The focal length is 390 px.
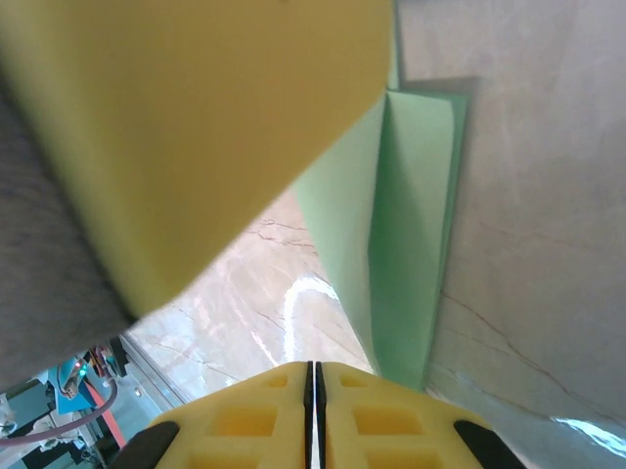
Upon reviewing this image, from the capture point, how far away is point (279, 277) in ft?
0.400

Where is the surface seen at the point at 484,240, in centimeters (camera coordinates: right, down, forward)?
(3.2, 0.1, 6.8)

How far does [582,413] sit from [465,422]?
2.5 centimetres

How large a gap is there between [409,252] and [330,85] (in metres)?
0.048

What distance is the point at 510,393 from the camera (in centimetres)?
7.7

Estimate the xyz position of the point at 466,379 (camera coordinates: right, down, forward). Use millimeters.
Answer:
(35, 32, 84)

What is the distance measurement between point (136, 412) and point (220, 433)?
0.446 meters

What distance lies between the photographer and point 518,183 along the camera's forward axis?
61 millimetres

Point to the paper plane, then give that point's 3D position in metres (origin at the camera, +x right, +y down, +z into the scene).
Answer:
(411, 243), at (0.021, 0.002, 0.078)

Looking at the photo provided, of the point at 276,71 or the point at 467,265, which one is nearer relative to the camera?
the point at 276,71

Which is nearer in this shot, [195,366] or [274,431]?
[274,431]

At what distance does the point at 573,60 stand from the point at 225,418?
7.7 centimetres

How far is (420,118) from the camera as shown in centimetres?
6.6

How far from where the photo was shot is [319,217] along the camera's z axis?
0.093 meters

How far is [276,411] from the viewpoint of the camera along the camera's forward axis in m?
0.067

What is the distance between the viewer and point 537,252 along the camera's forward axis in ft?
0.206

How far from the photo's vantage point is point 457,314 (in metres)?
0.079

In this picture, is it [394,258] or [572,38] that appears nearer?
[572,38]
